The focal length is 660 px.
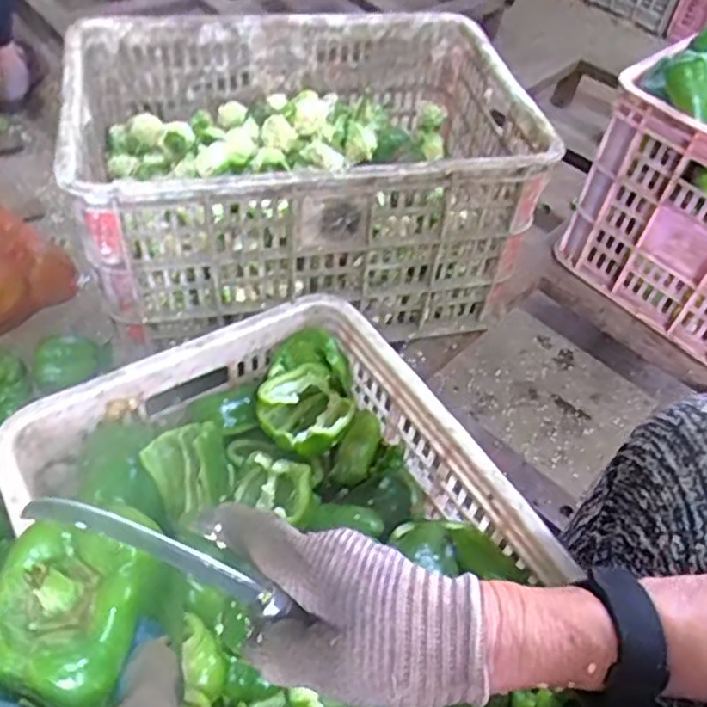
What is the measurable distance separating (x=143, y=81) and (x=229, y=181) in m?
0.33

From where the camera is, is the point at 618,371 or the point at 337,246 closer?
the point at 337,246

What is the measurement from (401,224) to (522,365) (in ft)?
1.25

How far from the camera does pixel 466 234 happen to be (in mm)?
772

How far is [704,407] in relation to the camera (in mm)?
406

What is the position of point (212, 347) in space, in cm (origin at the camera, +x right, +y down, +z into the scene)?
(-13.7, -0.6, 65.0)

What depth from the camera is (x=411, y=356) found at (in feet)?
2.87

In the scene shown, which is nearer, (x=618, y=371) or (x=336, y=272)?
(x=336, y=272)

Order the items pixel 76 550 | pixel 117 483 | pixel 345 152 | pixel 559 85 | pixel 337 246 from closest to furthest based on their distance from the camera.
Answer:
1. pixel 76 550
2. pixel 117 483
3. pixel 337 246
4. pixel 345 152
5. pixel 559 85

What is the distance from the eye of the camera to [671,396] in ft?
3.36

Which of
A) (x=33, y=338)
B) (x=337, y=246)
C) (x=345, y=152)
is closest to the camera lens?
(x=337, y=246)

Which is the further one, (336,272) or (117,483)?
(336,272)

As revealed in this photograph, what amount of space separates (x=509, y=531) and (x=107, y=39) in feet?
2.40

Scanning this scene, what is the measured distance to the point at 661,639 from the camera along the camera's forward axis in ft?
0.98

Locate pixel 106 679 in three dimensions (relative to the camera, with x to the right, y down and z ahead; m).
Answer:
(-0.103, 0.135, 0.279)

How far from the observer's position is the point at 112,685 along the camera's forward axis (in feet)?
0.92

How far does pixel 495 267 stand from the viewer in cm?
81.6

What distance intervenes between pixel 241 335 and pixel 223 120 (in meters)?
0.39

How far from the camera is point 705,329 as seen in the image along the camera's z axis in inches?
34.83

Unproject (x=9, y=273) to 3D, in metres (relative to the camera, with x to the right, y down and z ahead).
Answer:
(-0.460, -0.106, 0.901)

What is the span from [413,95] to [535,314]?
403 millimetres

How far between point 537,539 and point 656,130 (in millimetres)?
526

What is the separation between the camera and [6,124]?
1.26m
